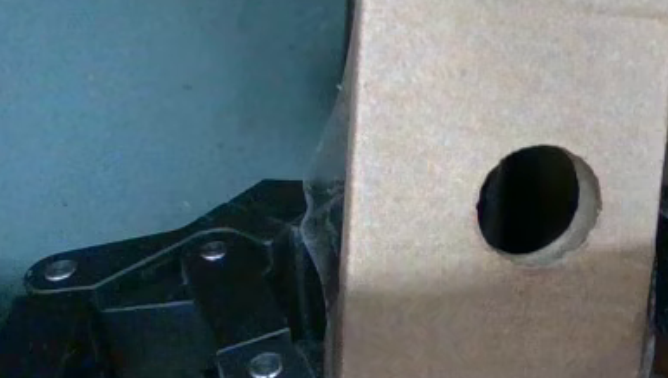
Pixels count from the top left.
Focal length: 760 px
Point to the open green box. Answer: This photo doesn't show any open green box.
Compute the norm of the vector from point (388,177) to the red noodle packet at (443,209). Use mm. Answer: I can't answer that: there isn't a red noodle packet in the photo.
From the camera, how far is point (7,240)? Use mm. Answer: 287 mm
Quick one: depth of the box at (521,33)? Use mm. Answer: 111 mm
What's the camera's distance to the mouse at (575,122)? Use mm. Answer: No mouse in view, so I can't say.
